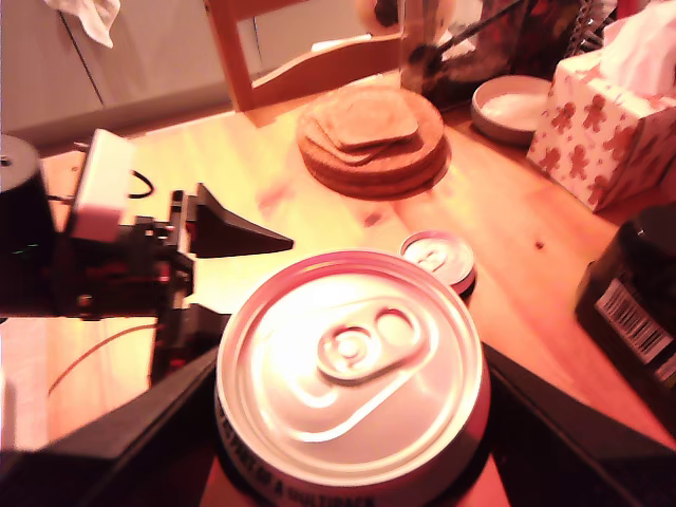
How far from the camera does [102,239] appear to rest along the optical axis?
10.64 inches

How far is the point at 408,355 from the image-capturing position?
3.82 inches

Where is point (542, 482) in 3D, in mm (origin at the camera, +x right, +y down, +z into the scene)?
(38, 44, 94)

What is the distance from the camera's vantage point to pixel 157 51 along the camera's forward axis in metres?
1.699

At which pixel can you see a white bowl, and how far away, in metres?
[511, 105], 0.651 metres

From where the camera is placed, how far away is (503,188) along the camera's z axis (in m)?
0.564

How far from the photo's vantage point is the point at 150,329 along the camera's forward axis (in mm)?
454

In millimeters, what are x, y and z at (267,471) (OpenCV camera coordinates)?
(-13, 38, 84)

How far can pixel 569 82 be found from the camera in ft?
1.622

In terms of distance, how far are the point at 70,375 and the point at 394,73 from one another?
1.958ft

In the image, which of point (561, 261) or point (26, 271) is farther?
point (561, 261)

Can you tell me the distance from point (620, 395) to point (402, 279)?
0.373 meters

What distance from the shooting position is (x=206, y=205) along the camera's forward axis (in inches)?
14.04

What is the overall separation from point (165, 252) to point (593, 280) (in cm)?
34.8

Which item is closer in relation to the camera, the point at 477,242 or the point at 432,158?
the point at 477,242

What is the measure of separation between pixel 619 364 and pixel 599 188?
0.197 m

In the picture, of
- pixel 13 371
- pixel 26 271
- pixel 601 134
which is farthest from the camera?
pixel 601 134

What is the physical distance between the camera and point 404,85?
2.248ft
